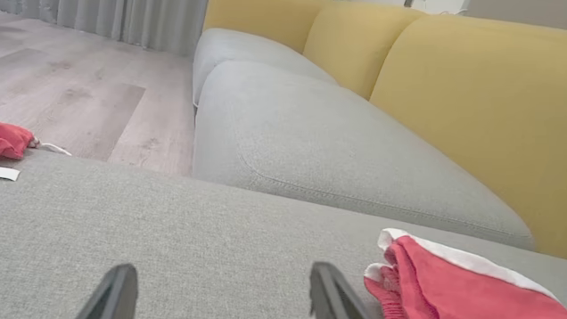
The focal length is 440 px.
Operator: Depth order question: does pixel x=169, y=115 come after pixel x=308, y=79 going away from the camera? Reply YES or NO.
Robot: YES.
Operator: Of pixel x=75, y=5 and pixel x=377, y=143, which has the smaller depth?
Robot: Pixel x=377, y=143.
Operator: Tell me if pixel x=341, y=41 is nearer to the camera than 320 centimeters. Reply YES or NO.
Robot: YES.
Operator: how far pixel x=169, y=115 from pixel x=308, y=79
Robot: 76 centimeters.
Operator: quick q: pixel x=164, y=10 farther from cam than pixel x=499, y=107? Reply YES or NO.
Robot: YES.
